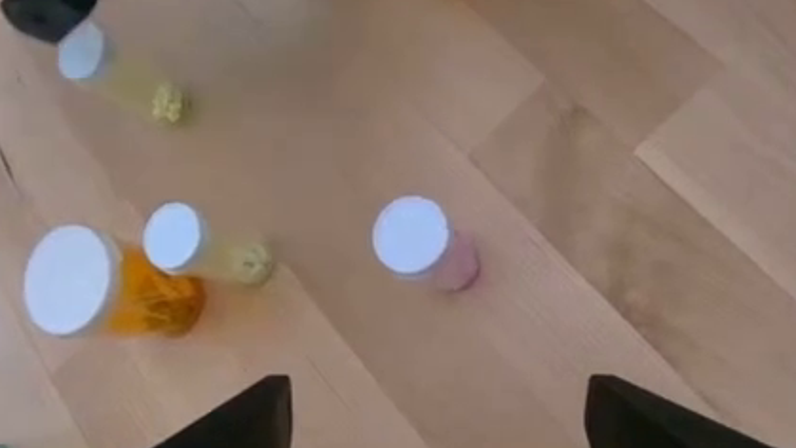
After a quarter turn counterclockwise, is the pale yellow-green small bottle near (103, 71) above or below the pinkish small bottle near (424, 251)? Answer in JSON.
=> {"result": "below"}
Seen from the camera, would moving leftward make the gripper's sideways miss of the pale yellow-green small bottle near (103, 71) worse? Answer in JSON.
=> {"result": "no"}
